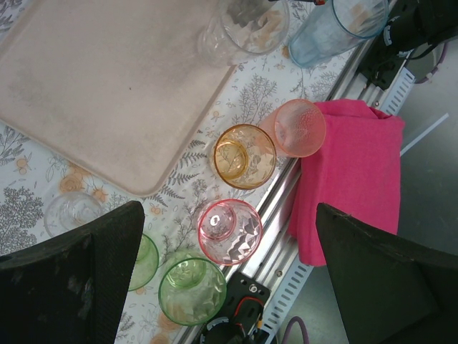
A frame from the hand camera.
From the fingertips, the distance to the pale pink-beige tray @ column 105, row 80 comes to 0.334 meters.
In the gripper's forward direction, the gap from the tips to the magenta cloth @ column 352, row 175 measures 0.202 meters.
Taken left-right from the claw, the magenta cloth is located 0.195 meters to the right.
